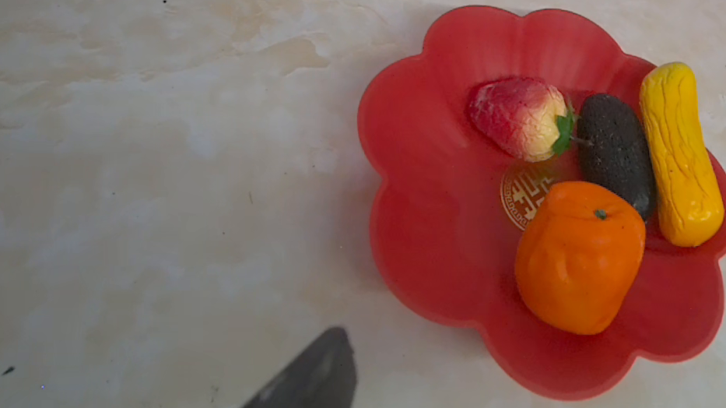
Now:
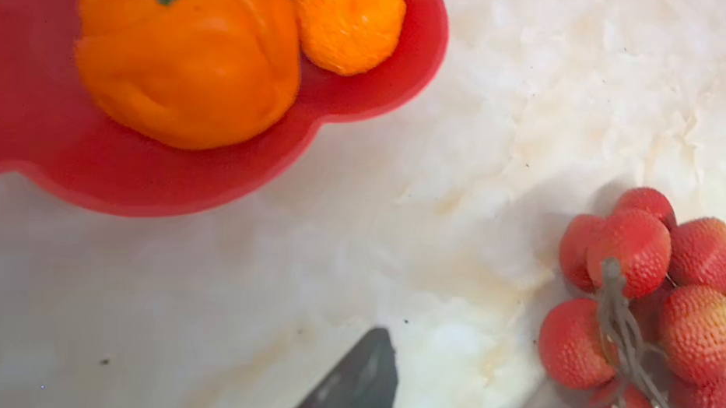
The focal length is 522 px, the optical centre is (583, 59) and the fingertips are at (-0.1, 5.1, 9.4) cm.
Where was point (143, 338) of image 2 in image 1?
out of view
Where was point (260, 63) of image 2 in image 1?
[624, 282]
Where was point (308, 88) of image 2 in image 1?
[612, 313]
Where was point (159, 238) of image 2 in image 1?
[497, 400]
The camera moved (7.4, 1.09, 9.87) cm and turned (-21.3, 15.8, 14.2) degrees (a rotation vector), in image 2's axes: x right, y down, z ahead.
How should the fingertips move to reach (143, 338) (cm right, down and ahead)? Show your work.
Match in image 1: out of view, so can't triangulate
Depth by eye ≈ 19.6 cm
Right of the camera ≈ -16.5 cm
Down from the camera ≈ 9.8 cm
From the fingertips = (right, down, depth) - fingertips = (-16.5, 9.8, 19.6) - (-0.1, 5.1, 9.4) = (-16.4, 4.7, 10.2) cm
Would the fingertips close on that exact spot? no
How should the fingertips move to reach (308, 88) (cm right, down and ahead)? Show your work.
Match in image 1: (612, 313)
Lens distortion: small
Without the rotation = (612, 313) rotated by (21.3, -15.8, -14.2) degrees = (504, 107)
Parallax in x = 504 - 308 = 196 px
Pixels from centre = 504 - 583 = -79 px
Depth = (focal length * move right - pixels from centre * move ahead) / parallax = (522 * 7.4 - (-79) * 9.87) / 196 = (3862.8 - (-779.73)) / 196 = 4642.53 / 196 = 23.7 cm
Right of the camera = (x - centre x) * depth / focal length = (308 - 583) * 23.7 / 522 = -12.5 cm
Down from the camera = (y - centre y) * depth / focal length = (88 - 59) * 23.7 / 522 = 1.3 cm
From the fingertips = (right, down, depth) - fingertips = (-12.5, 1.3, 23.7) - (-0.1, 5.1, 9.4) = (-12.4, -3.8, 14.3) cm
Would the fingertips close on that exact spot? no
